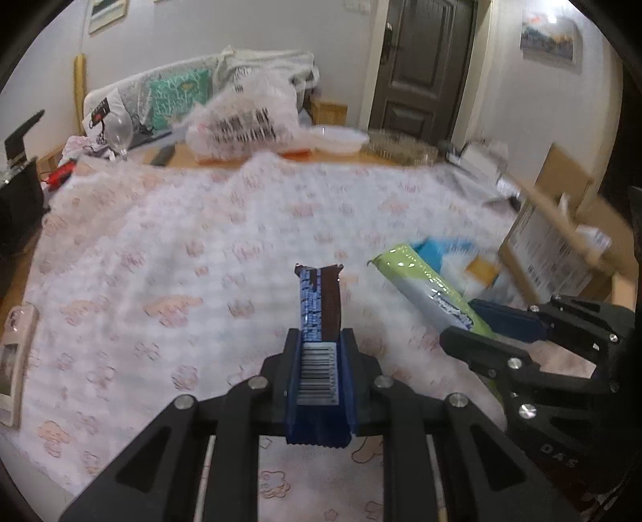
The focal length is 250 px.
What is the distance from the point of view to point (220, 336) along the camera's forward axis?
16.6 centimetres

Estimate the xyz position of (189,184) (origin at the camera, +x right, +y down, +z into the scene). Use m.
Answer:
(-0.203, -0.136, 0.328)

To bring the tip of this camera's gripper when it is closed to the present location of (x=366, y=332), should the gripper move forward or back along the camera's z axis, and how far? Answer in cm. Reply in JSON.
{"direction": "forward", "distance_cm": 5.2}

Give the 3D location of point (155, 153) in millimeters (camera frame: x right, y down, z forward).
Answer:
(-398, -285, 446)

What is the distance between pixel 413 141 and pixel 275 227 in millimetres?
527

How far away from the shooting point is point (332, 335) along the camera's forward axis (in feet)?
0.394

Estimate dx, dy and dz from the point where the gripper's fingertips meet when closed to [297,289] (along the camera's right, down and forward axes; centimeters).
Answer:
(-1.9, -2.0, 7.6)

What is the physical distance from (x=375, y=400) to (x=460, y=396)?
30 millimetres

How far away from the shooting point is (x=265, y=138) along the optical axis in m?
0.376

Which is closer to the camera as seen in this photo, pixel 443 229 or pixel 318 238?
pixel 318 238

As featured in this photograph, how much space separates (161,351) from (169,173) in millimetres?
328

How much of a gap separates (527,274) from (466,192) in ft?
0.867

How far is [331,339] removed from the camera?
0.118 m

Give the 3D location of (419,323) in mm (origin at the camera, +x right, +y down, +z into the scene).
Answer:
(83, 43, 193)

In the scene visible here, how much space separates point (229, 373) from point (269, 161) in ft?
1.080

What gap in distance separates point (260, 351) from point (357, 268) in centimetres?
12.1

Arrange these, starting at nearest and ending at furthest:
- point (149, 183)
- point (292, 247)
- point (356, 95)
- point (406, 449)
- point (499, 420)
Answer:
point (406, 449) < point (499, 420) < point (292, 247) < point (149, 183) < point (356, 95)

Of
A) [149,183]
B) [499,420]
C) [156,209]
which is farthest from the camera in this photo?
[149,183]

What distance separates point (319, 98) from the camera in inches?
42.26

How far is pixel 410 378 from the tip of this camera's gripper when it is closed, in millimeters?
81

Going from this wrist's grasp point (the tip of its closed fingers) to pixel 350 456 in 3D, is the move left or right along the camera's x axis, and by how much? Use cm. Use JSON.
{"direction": "right", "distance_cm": 1.8}

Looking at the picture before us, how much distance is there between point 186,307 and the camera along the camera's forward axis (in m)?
0.178

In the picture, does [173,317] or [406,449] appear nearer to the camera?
[406,449]

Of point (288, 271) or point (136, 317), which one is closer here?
point (136, 317)

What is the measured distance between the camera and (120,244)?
206 mm

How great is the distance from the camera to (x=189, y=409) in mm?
62

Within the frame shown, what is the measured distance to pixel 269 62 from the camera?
108.2 centimetres
